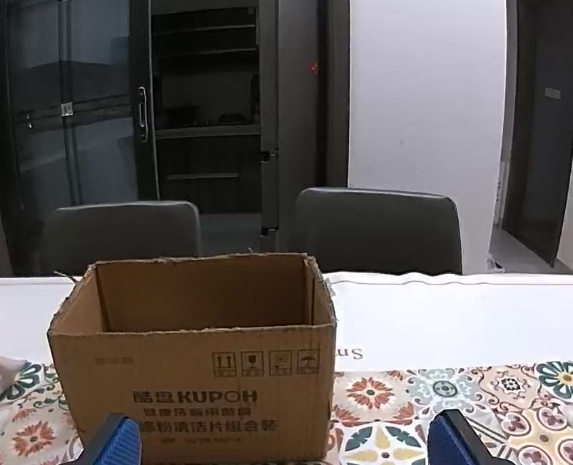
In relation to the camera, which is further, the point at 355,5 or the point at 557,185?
the point at 557,185

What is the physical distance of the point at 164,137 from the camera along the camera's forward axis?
132.31 inches

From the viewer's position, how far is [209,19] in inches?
126.53

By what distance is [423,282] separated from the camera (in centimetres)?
74.7

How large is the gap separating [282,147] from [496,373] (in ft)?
4.58

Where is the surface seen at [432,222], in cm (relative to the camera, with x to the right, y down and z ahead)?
(31.8, -2.7, 92.5)

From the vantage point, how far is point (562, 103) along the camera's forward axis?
104.57 inches

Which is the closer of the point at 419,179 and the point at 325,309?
the point at 325,309

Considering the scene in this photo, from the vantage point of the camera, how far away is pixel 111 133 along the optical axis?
1.61m

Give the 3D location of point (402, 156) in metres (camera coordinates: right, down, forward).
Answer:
(0.415, -0.280, 1.534)

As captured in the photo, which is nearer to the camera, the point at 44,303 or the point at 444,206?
the point at 44,303

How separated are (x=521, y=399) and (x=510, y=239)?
3.29 metres

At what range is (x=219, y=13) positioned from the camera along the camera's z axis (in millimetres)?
3194

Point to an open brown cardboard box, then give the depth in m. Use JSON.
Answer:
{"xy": [198, 361], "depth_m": 0.314}

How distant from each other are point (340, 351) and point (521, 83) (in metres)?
3.62

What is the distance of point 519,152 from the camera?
132.72 inches

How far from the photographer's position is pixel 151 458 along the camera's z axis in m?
0.35

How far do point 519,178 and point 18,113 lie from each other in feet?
11.83
